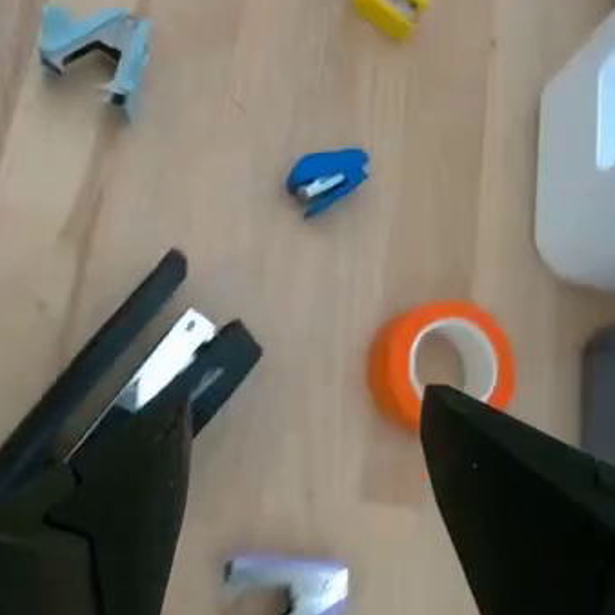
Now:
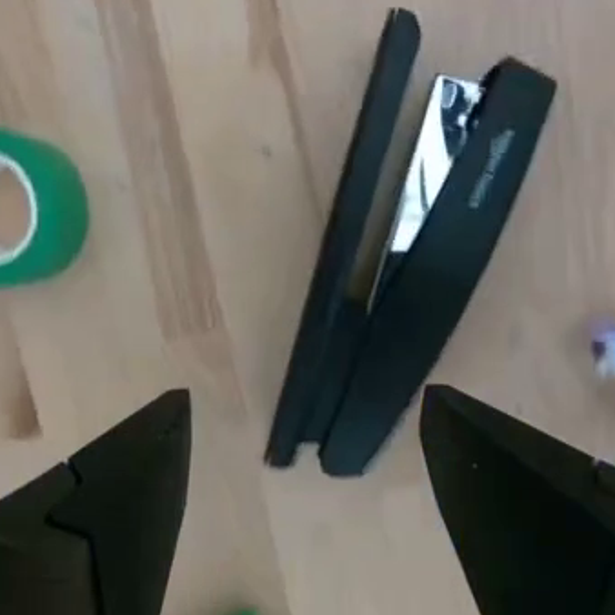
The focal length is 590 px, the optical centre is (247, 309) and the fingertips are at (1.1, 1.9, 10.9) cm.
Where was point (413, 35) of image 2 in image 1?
[181, 272]
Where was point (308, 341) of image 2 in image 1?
out of view
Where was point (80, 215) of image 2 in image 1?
out of view
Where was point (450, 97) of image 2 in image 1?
[192, 327]
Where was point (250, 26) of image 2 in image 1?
[73, 209]
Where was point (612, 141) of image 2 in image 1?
[290, 412]
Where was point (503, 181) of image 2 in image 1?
[203, 403]
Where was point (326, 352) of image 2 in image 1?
[4, 489]
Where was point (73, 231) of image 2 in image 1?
out of view
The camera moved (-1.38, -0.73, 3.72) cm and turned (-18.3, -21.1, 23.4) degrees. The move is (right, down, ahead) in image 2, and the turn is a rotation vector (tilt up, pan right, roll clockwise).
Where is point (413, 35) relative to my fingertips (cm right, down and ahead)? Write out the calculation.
Same point in image 1: (181, 272)
Lens distortion: small
Without the rotation = (181, 272) rotated by (18.3, 21.1, -23.4) degrees = (349, 58)
Parallax in x = 349 - 413 = -64 px
Pixels from centre = 349 - 247 = 102 px
Depth = (focal length · move right - pixels from centre · move ahead) / parallax = (590 · (-1.38) - 102 · 3.72) / (-64) = (-814.2 - 379.44) / (-64) = -1193.64 / (-64) = 18.7 cm
Right of the camera = (x - centre x) · depth / focal length = (413 - 247) · 18.7 / 590 = 5.3 cm
Down from the camera = (y - centre y) · depth / focal length = (35 - 309) · 18.7 / 590 = -8.7 cm
Offset = (right, down, depth) - fingertips = (5.3, -8.7, 18.7) - (1.1, 1.9, 10.9) = (4.2, -10.6, 7.8) cm
If I closed now, would that point be between the fingertips? no
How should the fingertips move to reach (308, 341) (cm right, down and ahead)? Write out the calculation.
Same point in image 1: out of view, so can't triangulate
Depth ≈ 20.1 cm
Right of the camera = (x - centre x) · depth / focal length = (308 - 247) · 20.1 / 590 = 2.1 cm
Down from the camera = (y - centre y) · depth / focal length = (341 - 309) · 20.1 / 590 = 1.1 cm
Offset = (right, down, depth) - fingertips = (2.1, 1.1, 20.1) - (1.1, 1.9, 10.9) = (1.0, -0.8, 9.2) cm
If I closed now, would that point be between the fingertips? no
